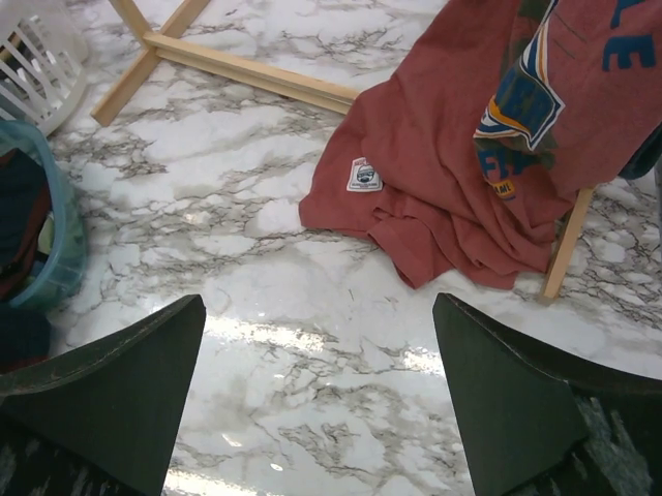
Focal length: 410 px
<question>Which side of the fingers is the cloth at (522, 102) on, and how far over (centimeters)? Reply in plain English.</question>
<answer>The left-right offset of the cloth at (522, 102) with respect to the end effector is 13.8 cm right.</answer>
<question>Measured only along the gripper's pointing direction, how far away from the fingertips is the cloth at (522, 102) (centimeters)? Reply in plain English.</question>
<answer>Counting only the direction the gripper points, the cloth at (522, 102) is ahead of the jaw tips by 17.4 cm.</answer>
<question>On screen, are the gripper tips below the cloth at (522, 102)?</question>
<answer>Yes.</answer>
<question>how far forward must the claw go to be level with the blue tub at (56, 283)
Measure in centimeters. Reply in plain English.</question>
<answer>Along where the gripper points, the separation between its tips and the blue tub is 16.2 cm.</answer>
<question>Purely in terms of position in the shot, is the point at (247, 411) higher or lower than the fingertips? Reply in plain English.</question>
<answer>In the shot, the point at (247, 411) appears lower than the fingertips.</answer>
